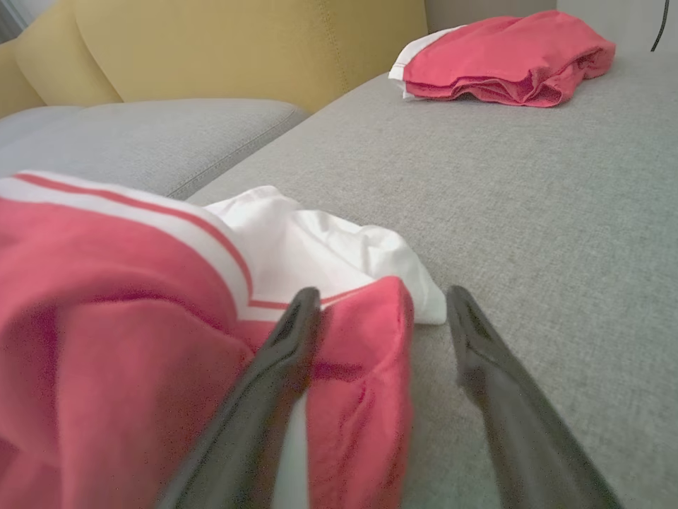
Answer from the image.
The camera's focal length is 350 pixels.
[request] the point at (468, 430) further than 9 cm from cam
Answer yes or no.
[reply] Yes.
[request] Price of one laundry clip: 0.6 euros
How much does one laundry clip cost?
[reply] One laundry clip costs 0.6 euros.
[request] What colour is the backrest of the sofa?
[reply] The backrest is yellow.
[request] What distance separates the point at (489, 47) from the camera?
[reply] Somewhere near 29.4 cm.
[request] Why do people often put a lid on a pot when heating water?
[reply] A lid keeps the heat in, so the water boils faster.
[request] camera to the garment @ (106, 297) distance pls
[reply] It's roughly 7.0 cm from the lens.
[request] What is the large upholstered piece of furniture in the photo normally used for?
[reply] It is normally used for sitting or lounging on.
[request] The point at (489, 47) from the point at (539, 68), distance?
[reply] Best guess: 6.0 cm.
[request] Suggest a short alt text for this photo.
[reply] Gripper near red and white clothes on a sofa
